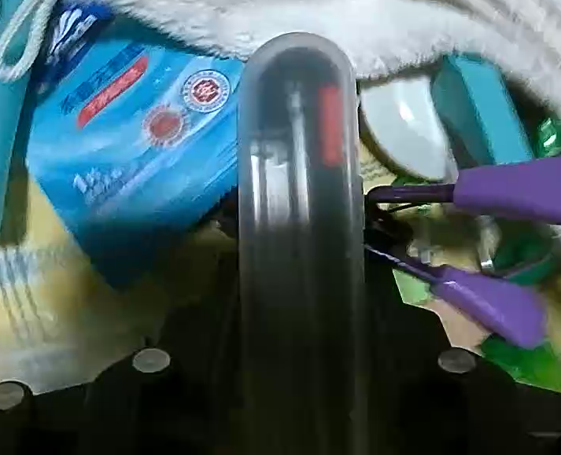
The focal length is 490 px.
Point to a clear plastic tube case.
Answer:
(295, 238)

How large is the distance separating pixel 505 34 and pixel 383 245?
0.078 meters

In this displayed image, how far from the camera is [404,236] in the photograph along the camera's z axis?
0.141 meters

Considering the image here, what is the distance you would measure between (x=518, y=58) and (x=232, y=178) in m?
0.090

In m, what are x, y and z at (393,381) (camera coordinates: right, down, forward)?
(0.021, 0.029, 0.086)

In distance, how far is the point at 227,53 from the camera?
12.7cm

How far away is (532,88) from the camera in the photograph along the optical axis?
0.401ft

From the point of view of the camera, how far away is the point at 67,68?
5.20 inches

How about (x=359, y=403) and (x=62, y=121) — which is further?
(x=62, y=121)

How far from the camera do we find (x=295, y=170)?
10.6cm

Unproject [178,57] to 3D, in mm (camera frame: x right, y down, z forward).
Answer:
(-29, -47, 129)

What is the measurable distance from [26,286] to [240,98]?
8.0 cm

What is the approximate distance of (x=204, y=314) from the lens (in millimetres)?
102

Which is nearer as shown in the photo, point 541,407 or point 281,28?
point 541,407

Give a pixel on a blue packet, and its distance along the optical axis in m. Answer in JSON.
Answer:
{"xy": [138, 136], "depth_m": 0.124}

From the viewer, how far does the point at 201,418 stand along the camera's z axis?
0.263 feet

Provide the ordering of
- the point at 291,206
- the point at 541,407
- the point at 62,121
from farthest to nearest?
the point at 62,121 > the point at 291,206 > the point at 541,407

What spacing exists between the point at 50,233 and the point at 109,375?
6.3 centimetres

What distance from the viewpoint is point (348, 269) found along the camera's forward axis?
0.333 feet
